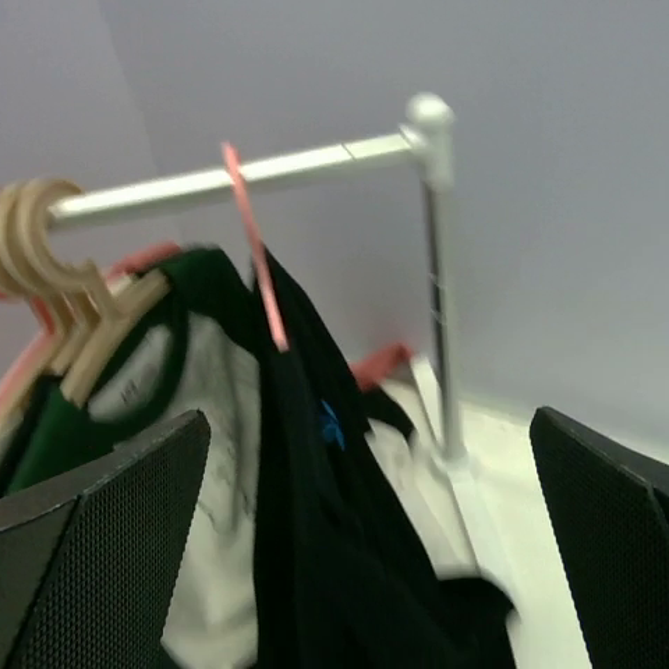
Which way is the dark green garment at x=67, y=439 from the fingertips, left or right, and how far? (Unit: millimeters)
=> 209 to the left
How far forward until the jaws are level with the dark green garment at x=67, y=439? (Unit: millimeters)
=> 105
